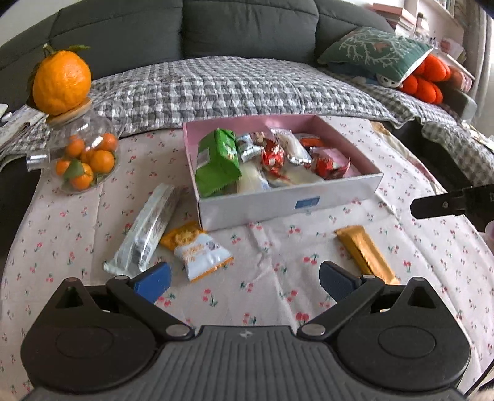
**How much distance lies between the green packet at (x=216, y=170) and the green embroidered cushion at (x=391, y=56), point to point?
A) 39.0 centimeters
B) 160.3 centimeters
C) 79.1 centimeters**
C) 79.1 centimeters

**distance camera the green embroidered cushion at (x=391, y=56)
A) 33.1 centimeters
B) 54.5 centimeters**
B) 54.5 centimeters

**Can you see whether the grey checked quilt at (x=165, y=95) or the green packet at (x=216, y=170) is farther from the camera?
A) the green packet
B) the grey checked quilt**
B) the grey checked quilt

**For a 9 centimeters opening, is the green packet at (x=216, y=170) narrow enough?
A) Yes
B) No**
A) Yes

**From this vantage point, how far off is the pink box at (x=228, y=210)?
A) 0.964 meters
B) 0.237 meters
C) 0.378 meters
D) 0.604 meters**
B) 0.237 meters

